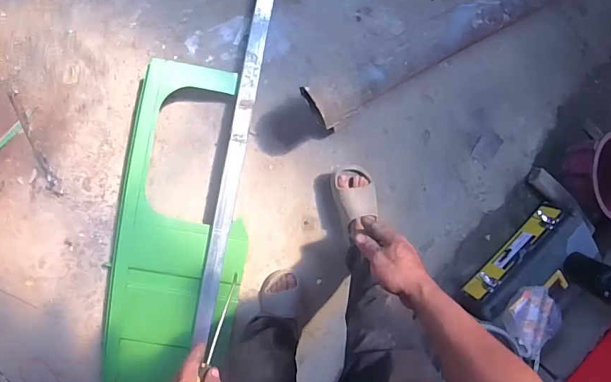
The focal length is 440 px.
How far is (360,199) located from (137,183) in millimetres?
615

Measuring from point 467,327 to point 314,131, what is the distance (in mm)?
891

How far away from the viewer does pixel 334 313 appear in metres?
1.257

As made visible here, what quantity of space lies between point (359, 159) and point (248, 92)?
373 mm

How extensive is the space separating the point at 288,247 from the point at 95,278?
619 millimetres

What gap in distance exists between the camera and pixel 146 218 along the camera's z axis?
1.146 meters

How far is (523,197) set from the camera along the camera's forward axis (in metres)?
1.333

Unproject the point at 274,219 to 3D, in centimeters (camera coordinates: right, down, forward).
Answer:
(-9.1, 8.4, 127.9)

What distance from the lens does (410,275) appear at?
0.529 meters

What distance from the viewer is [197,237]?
118.9 centimetres

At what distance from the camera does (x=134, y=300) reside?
1138mm

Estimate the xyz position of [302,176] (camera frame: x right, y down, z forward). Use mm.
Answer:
(-8, -43, 1282)

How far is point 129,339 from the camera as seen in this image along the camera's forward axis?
1155 millimetres

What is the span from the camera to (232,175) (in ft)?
3.901

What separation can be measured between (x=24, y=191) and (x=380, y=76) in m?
1.135

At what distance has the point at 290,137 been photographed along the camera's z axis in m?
1.254

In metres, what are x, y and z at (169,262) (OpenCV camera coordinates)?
(-0.381, 0.199, 1.166)

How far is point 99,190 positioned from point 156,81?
0.389 metres
